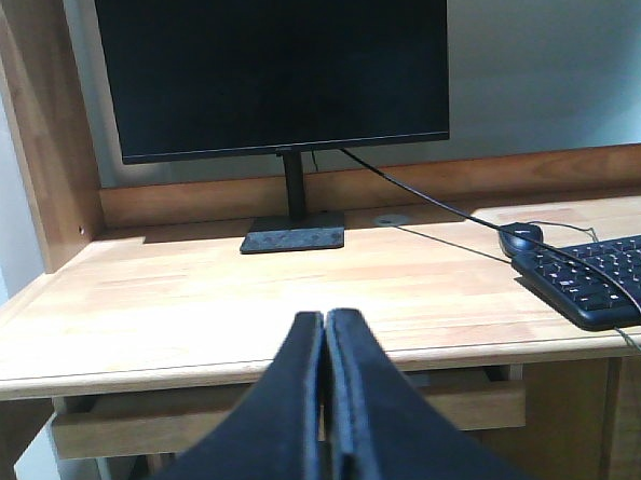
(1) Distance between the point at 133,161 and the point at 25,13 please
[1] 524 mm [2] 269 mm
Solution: [2] 269 mm
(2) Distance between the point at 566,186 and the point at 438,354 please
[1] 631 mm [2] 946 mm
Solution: [1] 631 mm
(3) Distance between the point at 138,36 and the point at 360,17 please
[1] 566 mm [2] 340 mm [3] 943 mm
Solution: [2] 340 mm
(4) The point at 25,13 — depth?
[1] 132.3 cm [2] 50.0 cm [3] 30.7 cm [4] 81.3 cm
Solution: [4] 81.3 cm
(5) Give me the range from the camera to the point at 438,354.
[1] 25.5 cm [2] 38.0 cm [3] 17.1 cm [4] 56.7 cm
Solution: [4] 56.7 cm
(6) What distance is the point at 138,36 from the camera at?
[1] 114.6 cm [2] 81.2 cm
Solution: [2] 81.2 cm
